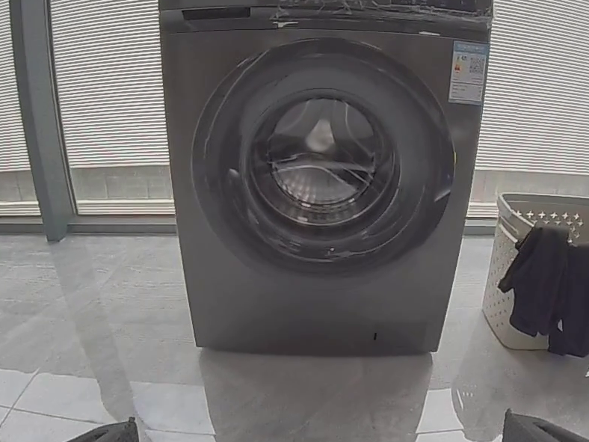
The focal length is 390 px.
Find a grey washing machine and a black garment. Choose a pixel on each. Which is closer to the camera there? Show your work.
Grey washing machine: at (320, 85), depth: about 65.7 cm
Black garment: at (534, 277), depth: about 77.1 cm
Depths: 65.7 < 77.1
Answer: grey washing machine
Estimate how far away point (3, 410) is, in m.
0.686
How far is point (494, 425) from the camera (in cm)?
71.7
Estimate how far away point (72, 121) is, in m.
1.419
